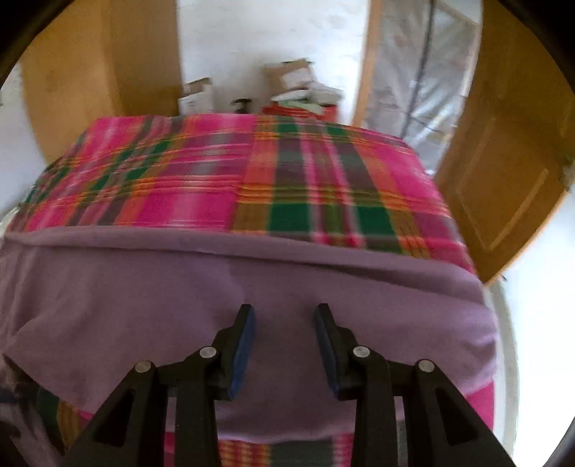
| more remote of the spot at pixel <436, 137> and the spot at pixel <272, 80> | the spot at pixel <436, 137> |
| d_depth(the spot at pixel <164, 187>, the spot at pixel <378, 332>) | 0.080 m |
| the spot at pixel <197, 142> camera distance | 0.265 m |
